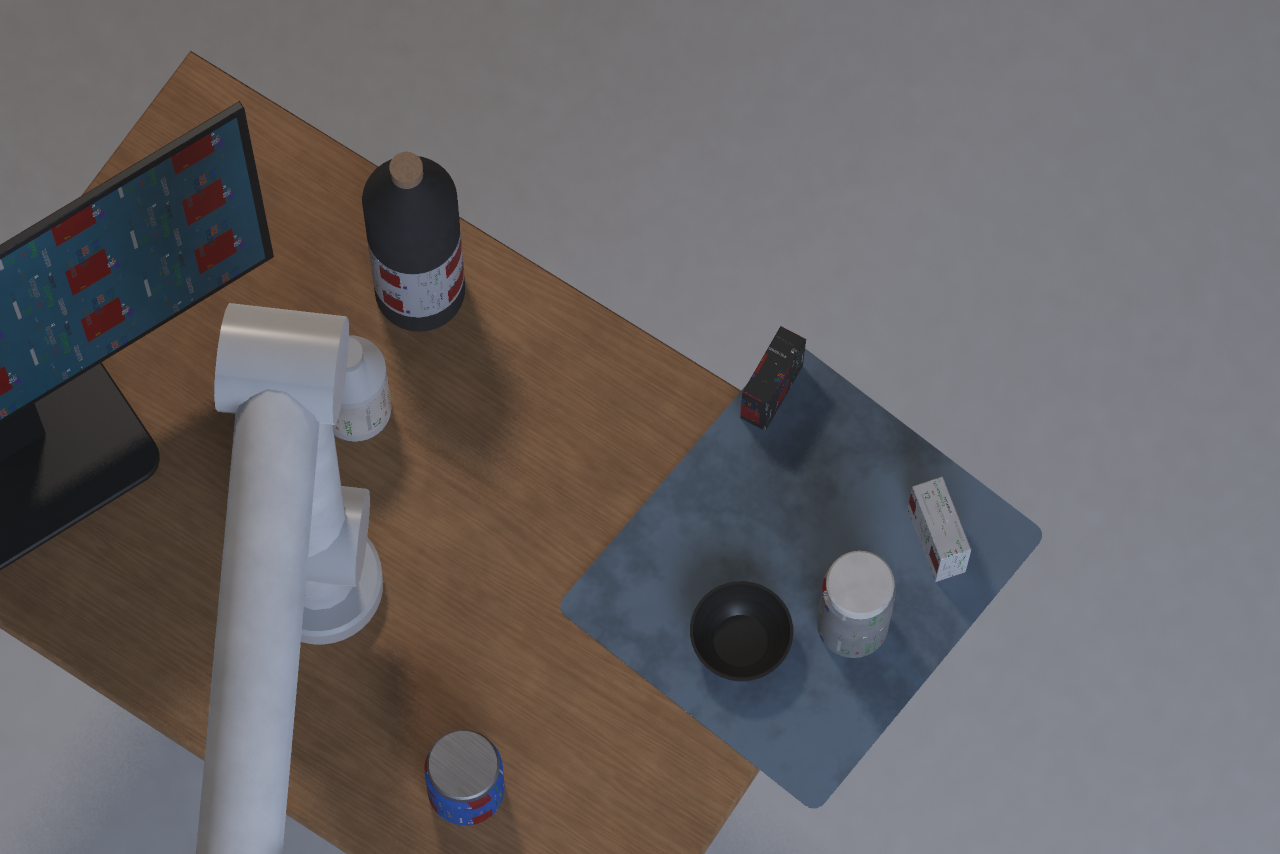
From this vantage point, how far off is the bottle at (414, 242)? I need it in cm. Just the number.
400

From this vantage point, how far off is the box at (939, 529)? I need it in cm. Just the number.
409

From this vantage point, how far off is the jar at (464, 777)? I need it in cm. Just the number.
398

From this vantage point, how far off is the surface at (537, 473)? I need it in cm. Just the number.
418

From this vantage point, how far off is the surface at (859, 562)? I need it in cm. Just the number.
401

